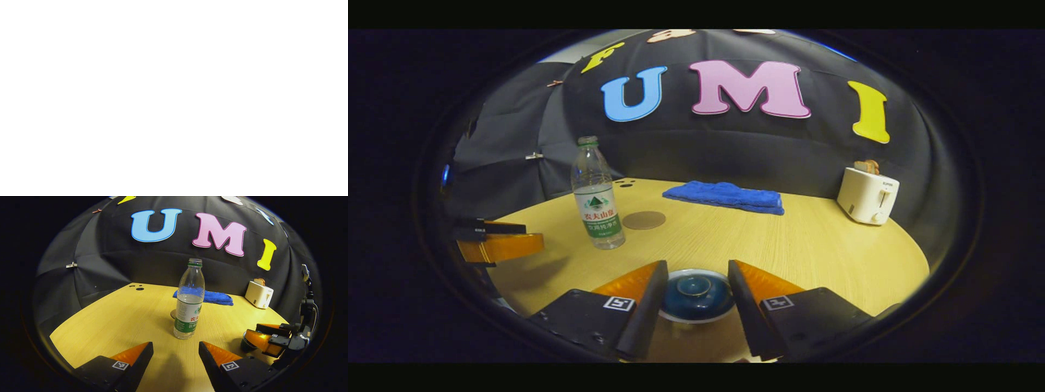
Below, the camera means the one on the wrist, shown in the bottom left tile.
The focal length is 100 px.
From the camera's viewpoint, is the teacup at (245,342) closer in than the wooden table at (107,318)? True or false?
true
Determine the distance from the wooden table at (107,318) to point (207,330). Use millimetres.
361 millimetres
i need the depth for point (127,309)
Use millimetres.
363 millimetres
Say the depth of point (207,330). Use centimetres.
28.7 centimetres
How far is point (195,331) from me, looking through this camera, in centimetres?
28.4 centimetres
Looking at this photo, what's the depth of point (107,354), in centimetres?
15.3 centimetres
